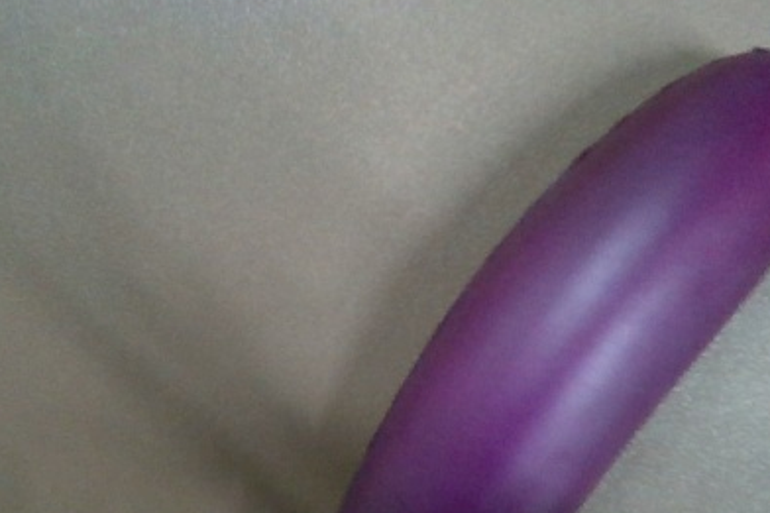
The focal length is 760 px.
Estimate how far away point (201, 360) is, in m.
0.165
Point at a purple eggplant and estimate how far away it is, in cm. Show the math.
Location: (635, 256)
Edge pixels: (417, 365), (594, 483)
Size in pixels = √((594 - 417)² + (483 - 365)²) = 213 px
Real size ≈ 3.5 cm
Distance from the camera = focal length × real size / size in pixels = 760 × 3.5 / 213 = 12.5 cm
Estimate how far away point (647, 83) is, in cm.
14.6
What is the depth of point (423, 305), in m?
0.158
